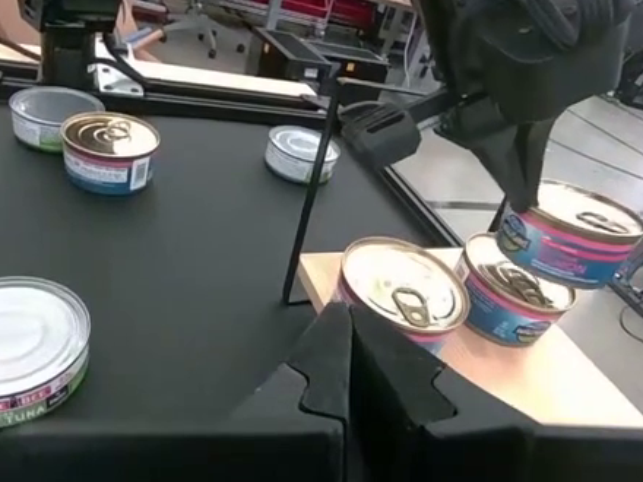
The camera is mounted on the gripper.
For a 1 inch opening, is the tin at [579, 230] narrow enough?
no

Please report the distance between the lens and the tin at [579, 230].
11.4 inches

